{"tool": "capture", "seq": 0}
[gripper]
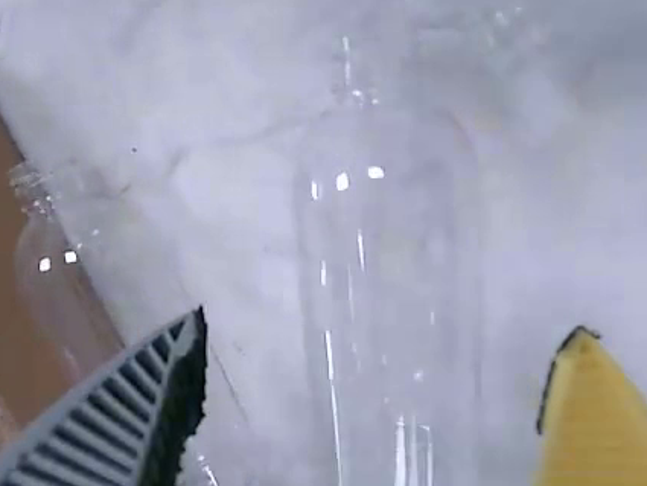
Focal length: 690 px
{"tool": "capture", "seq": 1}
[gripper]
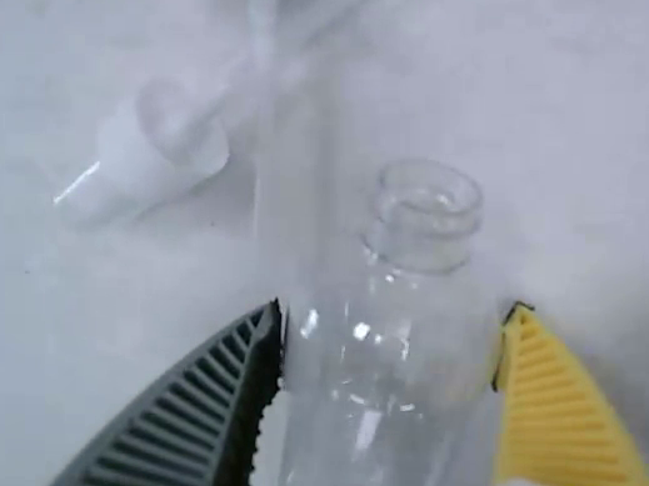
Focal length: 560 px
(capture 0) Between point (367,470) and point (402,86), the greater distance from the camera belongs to point (367,470).
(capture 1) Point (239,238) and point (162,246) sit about 2.9cm from each other.
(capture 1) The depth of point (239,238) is 14.8cm.
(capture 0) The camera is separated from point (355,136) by 18.3cm.
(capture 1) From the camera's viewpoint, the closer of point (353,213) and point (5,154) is point (353,213).
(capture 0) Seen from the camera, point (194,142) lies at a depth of 20.1cm.
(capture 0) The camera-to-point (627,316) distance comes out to 17.5cm.
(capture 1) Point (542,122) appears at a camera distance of 10.2cm.
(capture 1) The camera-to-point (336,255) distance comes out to 13.4cm.
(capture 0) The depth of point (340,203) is 19.1cm.
